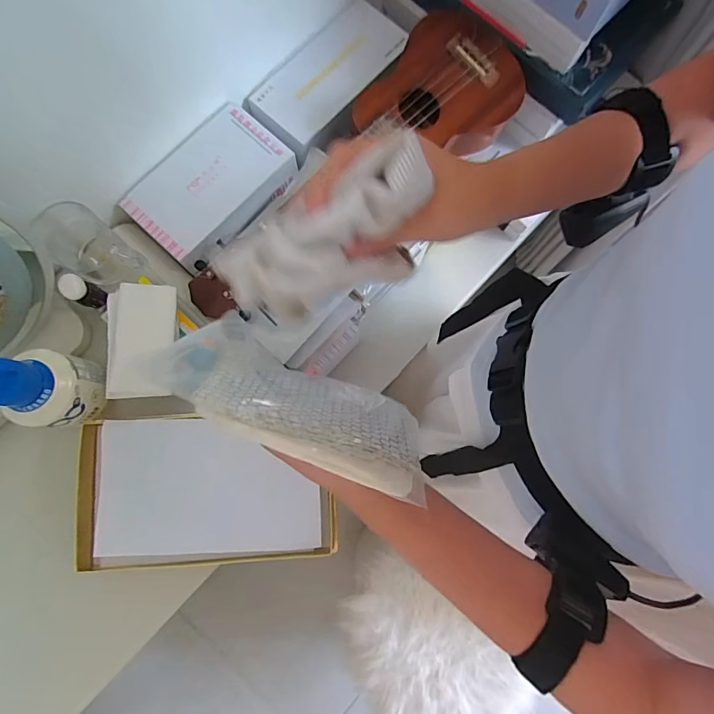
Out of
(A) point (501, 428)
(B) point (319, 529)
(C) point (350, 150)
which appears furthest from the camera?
(B) point (319, 529)

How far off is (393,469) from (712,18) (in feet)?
2.433

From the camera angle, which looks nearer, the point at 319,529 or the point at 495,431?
the point at 495,431

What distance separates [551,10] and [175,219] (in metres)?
0.536

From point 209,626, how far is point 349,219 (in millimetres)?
1487

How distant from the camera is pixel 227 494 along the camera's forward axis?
1.619 feet

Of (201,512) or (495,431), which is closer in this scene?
(495,431)

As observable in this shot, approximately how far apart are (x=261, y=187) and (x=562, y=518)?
497mm

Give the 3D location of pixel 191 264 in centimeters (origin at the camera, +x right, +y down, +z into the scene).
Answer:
(-21.1, -11.7, 55.3)

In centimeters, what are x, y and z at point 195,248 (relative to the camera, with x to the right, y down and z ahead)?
(-20.0, -13.5, 54.0)

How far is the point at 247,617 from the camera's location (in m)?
1.365

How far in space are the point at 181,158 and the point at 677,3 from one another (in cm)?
72.3

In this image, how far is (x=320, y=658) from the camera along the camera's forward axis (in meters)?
1.333

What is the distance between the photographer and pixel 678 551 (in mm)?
195

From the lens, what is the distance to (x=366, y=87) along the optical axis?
1.953 feet

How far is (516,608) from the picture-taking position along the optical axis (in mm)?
287

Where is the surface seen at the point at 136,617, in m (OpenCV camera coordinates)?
(-0.270, 0.320, 0.532)

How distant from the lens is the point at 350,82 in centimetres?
60.2

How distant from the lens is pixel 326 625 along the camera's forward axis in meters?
1.398

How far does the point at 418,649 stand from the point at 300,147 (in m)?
0.846

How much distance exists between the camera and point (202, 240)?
540mm

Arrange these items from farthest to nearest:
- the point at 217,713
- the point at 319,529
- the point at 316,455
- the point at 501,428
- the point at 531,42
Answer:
the point at 217,713 → the point at 531,42 → the point at 319,529 → the point at 501,428 → the point at 316,455

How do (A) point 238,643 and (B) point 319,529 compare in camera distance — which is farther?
(A) point 238,643
